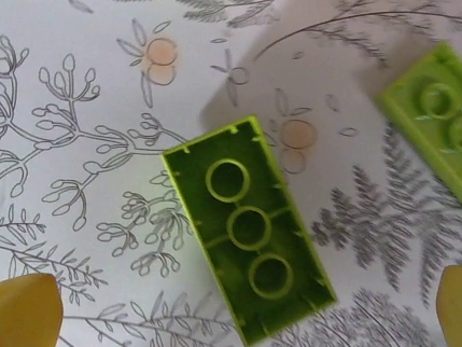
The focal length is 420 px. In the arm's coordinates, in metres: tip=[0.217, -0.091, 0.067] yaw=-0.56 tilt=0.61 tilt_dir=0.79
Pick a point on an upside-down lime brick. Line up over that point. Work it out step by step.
Upside-down lime brick: pixel (248, 228)
Going straight down, the gripper lands at: (229, 264)
Error right in the picture ≈ 0.006 m
Error up in the picture ≈ 0.011 m
Picture right, in the arm's axes = (cos(yaw), sin(yaw)) = (cos(-0.56), sin(-0.56)) = (0.847, -0.531)
Picture up, in the arm's axes = (-sin(yaw), cos(yaw)) = (0.531, 0.847)
Move = error right · picture right + error up · picture up = 0.006 · (0.847, -0.531) + 0.011 · (0.531, 0.847) = (0.011, 0.006) m
Target = tip + move = (0.217, -0.091) + (0.011, 0.006) = (0.228, -0.085) m
Distance to move = √(0.011² + 0.006²) = 0.013 m
Lined up already (within 0.02 m)? 0.013 < 0.02, so yes
